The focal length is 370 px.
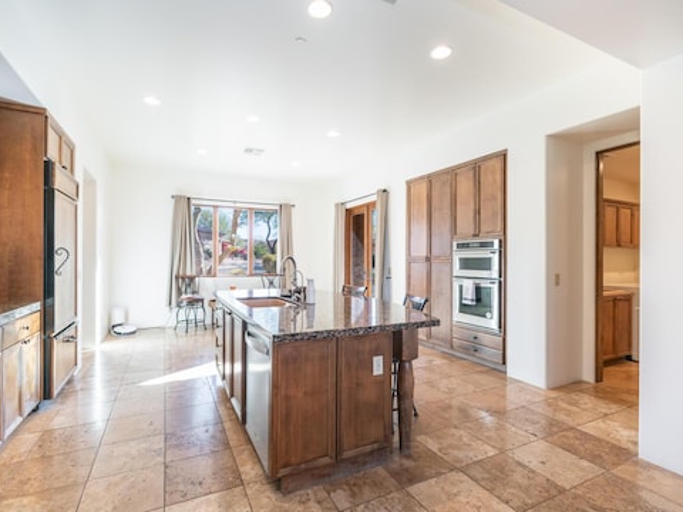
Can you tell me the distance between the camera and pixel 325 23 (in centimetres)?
257

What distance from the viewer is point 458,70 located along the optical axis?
326cm

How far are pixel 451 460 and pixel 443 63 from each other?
3.00 meters

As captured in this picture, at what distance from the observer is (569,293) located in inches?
152

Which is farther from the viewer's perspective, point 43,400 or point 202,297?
point 202,297

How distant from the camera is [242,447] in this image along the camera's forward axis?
2520 mm

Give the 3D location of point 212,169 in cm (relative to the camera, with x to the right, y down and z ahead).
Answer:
(-237, -158, 681)

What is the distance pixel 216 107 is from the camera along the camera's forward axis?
3.99 metres

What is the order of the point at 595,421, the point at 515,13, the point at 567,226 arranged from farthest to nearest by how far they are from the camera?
the point at 567,226
the point at 595,421
the point at 515,13

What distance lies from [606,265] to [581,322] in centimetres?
213

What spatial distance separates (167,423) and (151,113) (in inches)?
128

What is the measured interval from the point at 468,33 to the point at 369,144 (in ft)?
9.00

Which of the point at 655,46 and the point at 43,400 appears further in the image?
the point at 43,400

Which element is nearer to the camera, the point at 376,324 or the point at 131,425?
the point at 376,324

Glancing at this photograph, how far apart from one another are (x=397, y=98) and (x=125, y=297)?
565cm

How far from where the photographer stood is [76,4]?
235 centimetres

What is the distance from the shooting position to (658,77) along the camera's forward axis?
2.32 meters

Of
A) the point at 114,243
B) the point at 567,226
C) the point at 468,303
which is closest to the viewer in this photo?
the point at 567,226

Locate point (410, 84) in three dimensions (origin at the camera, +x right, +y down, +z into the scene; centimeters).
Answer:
(64, -160, 351)

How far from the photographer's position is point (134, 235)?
21.6ft

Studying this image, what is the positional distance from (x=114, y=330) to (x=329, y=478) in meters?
5.32

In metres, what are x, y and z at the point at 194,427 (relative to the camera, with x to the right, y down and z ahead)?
(-1.12, 1.30, 2.81)

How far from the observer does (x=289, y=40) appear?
2761mm
